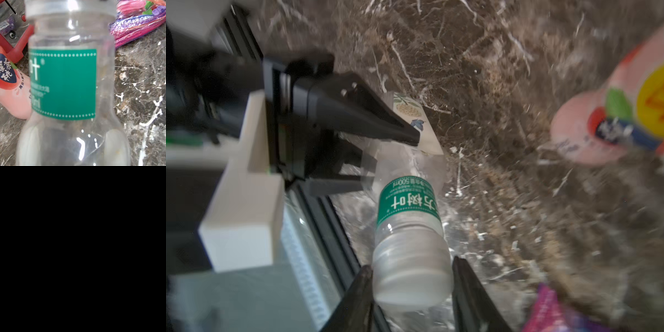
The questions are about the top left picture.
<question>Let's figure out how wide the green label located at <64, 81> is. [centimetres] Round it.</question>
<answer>roughly 3 cm</answer>
